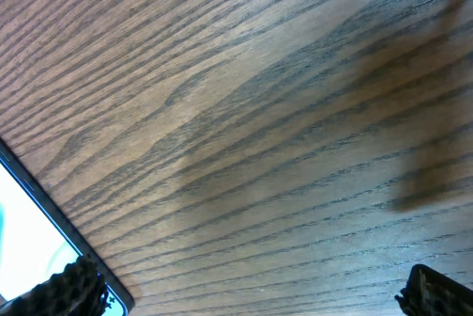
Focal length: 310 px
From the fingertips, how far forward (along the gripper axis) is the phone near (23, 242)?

76 mm

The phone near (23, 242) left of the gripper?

Yes

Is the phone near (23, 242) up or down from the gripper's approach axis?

Down

